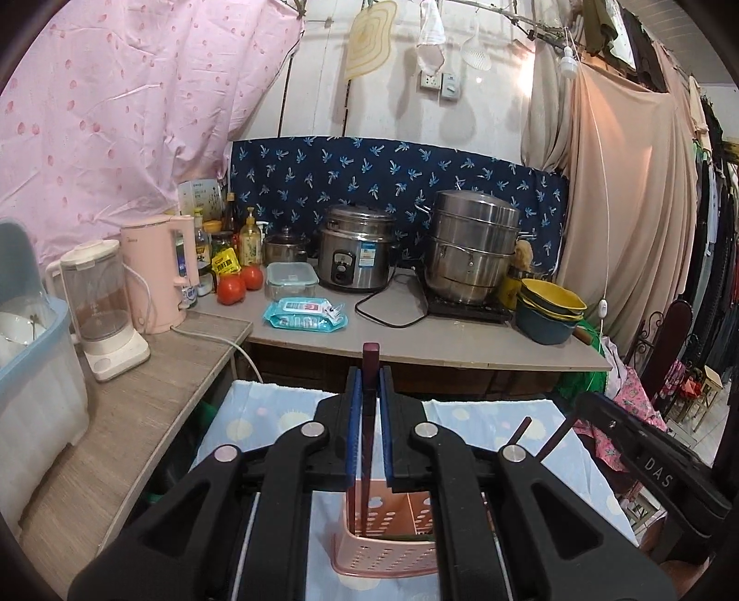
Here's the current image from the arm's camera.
how far is it the spot at pixel column 534, row 228 to the spot at pixel column 505, row 143
I need it in meters. Answer: around 0.422 meters
Can you measure the spot at pixel column 367, row 75 to the spot at pixel column 562, row 212? I need it in meters. Answer: around 1.019 meters
Please report the distance between the lens and the spot at pixel column 505, row 143. I need it in meters. Answer: around 1.039 meters
What is the distance between the camera and the spot at pixel column 562, row 212? I need it in meters. Answer: around 0.965 meters
Work out how far the spot at pixel column 534, row 228 is from the camera's viewpoint. I need it in meters. Answer: around 0.999 meters
Guess how far the spot at pixel column 167, row 330 is from the lens. I need it in meters. Answer: around 0.516 meters
Of the two, the spot at pixel column 367, row 75 and the spot at pixel column 396, row 423, which is closest to the camera? Answer: the spot at pixel column 396, row 423
Along the viewing direction, how far away is the spot at pixel column 437, row 226? I need it in meters. Answer: around 0.809 meters
